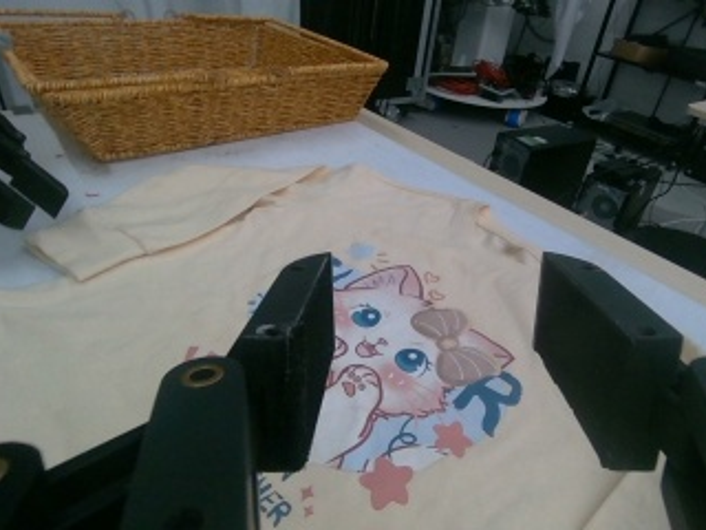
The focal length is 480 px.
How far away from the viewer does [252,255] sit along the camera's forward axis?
1.304 ft

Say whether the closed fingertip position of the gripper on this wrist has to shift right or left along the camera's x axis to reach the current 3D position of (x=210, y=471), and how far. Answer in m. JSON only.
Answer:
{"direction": "left", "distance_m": 0.033}

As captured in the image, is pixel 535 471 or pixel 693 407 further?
pixel 535 471

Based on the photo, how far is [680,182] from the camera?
2343mm

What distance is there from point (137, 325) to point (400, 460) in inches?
7.43

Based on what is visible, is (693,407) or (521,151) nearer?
(693,407)

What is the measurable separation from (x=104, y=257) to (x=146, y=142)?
183mm

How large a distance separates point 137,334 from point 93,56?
0.56 m

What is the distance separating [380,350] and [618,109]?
318.3 cm

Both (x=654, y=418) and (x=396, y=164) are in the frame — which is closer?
(x=654, y=418)

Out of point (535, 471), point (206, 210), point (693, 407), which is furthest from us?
point (206, 210)

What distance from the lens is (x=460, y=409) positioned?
28.5cm

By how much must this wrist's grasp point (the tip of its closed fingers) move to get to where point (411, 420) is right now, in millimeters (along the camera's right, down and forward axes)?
(16, 84, 165)

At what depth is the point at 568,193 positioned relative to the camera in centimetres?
176.3

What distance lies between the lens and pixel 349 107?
2.145 ft

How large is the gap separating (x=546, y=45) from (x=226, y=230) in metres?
3.19

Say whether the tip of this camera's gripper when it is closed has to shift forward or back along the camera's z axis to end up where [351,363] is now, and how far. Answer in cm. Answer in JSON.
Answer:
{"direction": "forward", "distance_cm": 19.7}

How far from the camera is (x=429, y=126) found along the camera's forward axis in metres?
2.62

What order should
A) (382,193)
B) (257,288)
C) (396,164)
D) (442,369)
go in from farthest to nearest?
(396,164) > (382,193) > (257,288) > (442,369)

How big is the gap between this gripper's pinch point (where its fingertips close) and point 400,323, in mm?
235

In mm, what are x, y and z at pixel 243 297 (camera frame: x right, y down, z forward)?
(-78, 23, 354)

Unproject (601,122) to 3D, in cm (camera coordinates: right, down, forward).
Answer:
(146.7, -84.2, 271.2)

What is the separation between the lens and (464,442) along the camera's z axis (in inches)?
10.47

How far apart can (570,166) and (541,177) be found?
0.15 metres

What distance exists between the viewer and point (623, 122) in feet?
8.81

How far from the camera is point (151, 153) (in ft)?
1.73

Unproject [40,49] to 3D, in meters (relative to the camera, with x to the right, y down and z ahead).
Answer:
(-0.408, -0.283, 0.660)
